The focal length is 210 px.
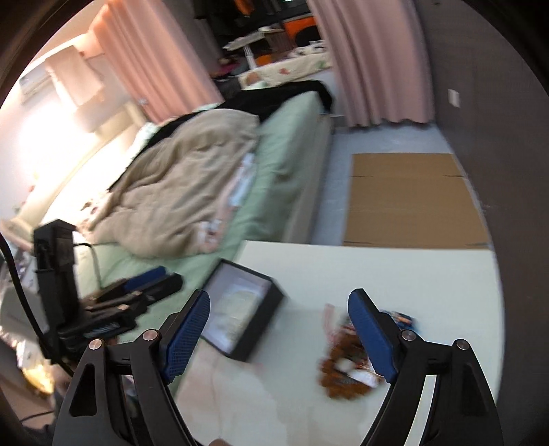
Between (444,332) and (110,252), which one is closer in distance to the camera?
(444,332)

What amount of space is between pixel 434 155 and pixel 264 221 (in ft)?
3.765

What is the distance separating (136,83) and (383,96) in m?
2.266

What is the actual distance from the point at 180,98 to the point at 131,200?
1.474 meters

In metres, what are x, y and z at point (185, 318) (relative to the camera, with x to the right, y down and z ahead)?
(-0.042, 0.038, 0.084)

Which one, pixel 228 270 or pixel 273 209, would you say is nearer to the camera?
pixel 228 270

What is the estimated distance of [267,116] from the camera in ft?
2.902

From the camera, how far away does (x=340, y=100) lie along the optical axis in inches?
49.26

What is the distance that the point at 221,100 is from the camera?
59.86 inches

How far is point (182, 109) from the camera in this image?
1651mm

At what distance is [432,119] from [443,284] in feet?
5.089

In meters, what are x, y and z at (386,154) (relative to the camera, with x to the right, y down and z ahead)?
(0.660, -0.489, 1.090)

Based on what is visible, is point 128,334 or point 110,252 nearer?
point 128,334

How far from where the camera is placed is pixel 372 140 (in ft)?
4.043

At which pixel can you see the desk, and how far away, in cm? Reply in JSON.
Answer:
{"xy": [429, 274], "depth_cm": 23.2}

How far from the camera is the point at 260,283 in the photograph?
0.999 ft

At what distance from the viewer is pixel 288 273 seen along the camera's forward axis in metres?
0.328

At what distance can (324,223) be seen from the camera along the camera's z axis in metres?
0.951
